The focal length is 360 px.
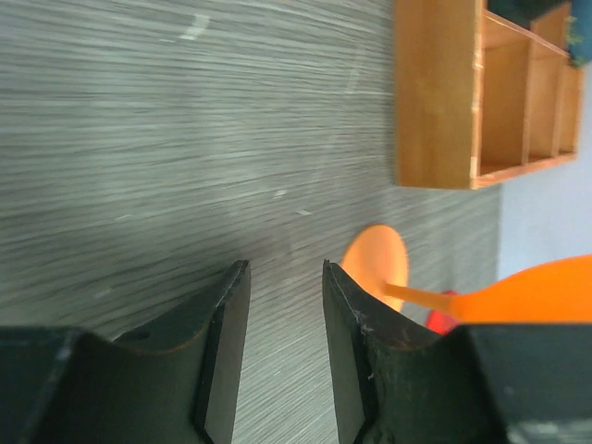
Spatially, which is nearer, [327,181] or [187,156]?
[187,156]

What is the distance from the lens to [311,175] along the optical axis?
17.7 cm

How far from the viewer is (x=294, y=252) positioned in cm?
17.5

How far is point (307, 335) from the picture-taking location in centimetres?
18.7

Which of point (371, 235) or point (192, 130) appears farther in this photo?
point (371, 235)

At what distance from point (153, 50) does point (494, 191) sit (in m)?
0.332

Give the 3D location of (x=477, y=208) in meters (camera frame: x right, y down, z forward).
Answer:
(0.166, -0.016, 0.322)

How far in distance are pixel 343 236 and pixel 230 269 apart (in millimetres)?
83

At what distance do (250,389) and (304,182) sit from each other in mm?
99

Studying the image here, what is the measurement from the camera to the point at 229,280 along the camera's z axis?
118 mm

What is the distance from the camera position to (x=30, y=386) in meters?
0.032

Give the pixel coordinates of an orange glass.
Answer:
(375, 264)

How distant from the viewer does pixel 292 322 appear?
0.179m

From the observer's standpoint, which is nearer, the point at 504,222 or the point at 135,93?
the point at 135,93

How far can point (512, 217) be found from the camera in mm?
413

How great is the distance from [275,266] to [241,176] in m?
0.045

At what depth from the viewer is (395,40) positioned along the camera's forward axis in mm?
209

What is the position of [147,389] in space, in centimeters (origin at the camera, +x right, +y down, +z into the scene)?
(-2.0, 2.3, 5.1)
